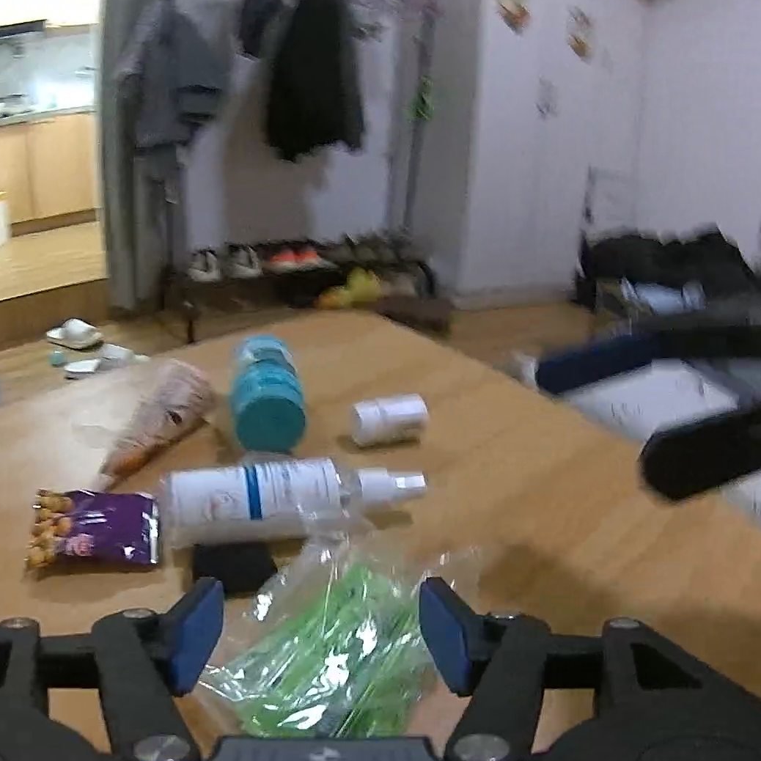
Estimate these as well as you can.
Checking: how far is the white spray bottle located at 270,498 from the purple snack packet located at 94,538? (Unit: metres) 0.090
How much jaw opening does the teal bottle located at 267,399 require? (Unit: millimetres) 46
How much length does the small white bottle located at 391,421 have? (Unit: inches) 2.0
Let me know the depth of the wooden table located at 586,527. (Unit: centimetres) 28.4
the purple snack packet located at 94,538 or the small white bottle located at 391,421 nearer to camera purple snack packet
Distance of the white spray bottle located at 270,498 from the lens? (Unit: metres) 0.250
